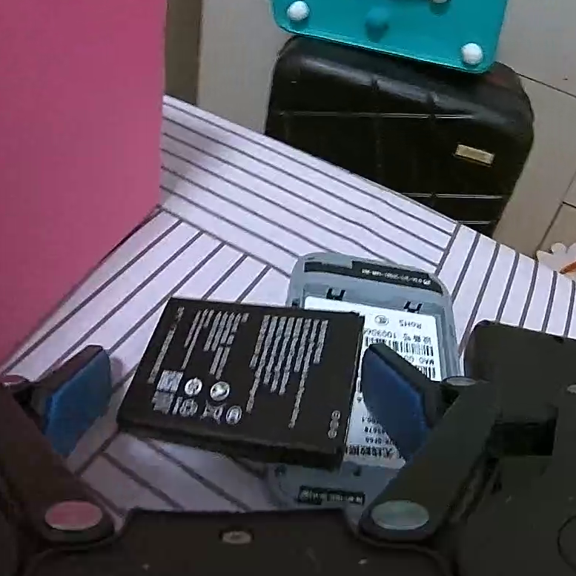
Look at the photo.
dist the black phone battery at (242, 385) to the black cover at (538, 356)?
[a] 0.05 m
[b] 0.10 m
b
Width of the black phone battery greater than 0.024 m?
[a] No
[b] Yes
b
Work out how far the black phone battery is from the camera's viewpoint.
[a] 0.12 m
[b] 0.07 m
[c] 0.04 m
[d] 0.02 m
a
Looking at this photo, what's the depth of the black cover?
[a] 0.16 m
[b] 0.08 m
a
